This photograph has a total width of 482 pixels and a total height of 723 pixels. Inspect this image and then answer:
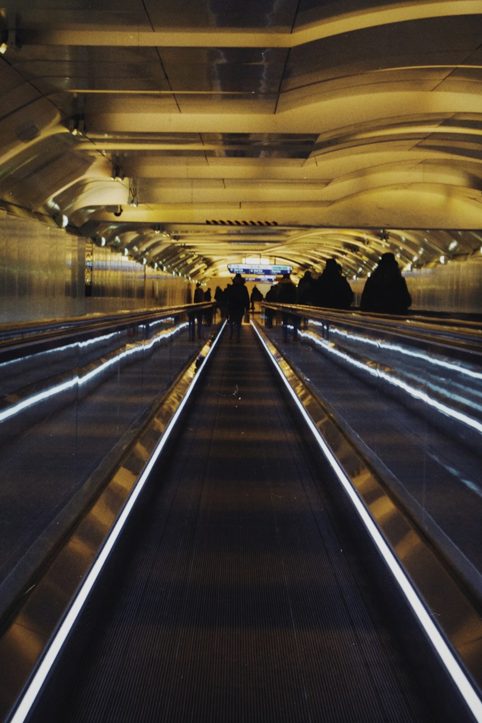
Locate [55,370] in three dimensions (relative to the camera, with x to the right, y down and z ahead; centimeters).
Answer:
(-102, 5, 467)

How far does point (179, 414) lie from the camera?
994 centimetres

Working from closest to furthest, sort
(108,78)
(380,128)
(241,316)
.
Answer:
(108,78) < (380,128) < (241,316)

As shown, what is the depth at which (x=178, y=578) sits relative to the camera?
4636 millimetres

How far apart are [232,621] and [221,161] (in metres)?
19.3

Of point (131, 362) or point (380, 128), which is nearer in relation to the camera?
point (131, 362)

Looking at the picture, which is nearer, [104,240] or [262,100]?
[262,100]

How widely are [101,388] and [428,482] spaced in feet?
9.46

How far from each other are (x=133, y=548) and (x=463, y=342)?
235cm

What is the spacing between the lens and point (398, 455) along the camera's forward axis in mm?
5775

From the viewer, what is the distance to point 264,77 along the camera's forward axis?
44.4 ft

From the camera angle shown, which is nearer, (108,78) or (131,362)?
(131,362)

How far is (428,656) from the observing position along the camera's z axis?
3.46m

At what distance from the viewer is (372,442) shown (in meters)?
6.89

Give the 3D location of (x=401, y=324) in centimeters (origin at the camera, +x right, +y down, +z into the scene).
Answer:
(146, -33, 767)

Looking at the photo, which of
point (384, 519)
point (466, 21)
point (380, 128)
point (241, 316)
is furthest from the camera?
point (241, 316)

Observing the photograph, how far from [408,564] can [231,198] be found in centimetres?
2305

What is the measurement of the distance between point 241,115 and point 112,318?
855 centimetres

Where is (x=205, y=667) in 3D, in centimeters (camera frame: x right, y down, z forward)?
(-15, 130, 358)

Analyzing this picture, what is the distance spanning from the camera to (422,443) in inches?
198

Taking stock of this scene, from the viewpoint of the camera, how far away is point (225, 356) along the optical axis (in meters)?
20.3

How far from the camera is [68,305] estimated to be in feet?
92.5

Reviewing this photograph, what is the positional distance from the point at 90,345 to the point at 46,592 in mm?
2395
